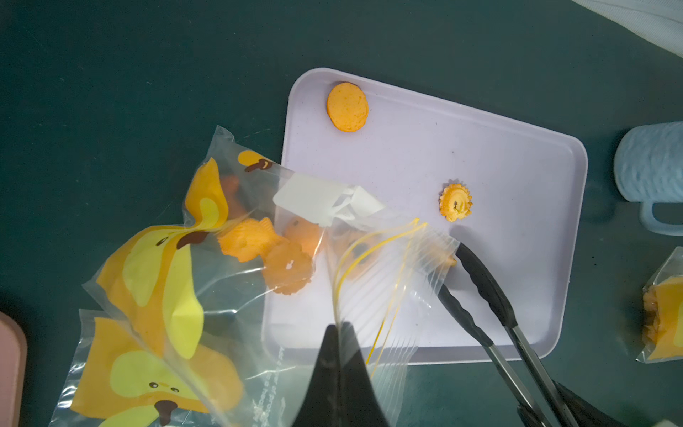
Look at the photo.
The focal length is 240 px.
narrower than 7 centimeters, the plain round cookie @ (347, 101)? yes
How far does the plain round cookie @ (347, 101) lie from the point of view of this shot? Around 22.9 centimeters.
